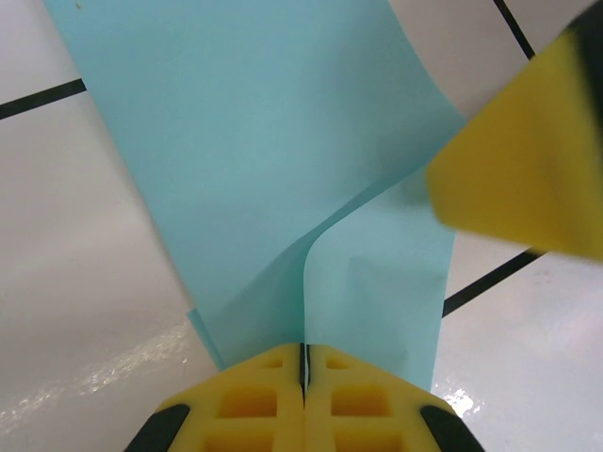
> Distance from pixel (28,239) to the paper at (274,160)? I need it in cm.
Approx. 6.6 cm.
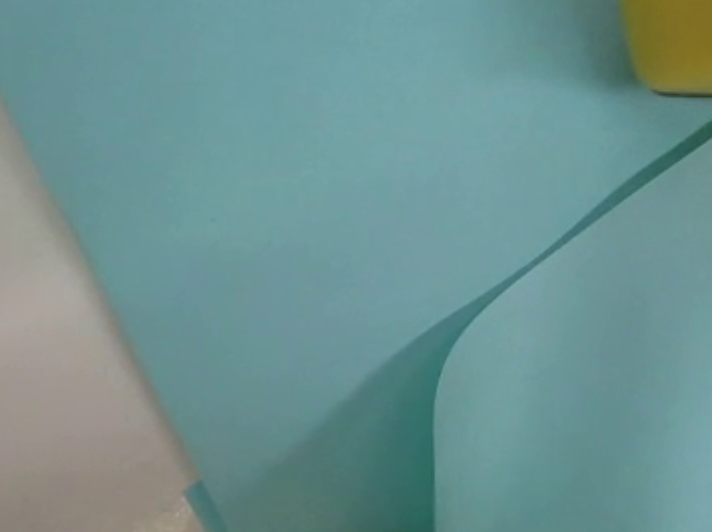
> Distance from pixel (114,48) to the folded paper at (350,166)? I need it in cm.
Approx. 3.4 cm.
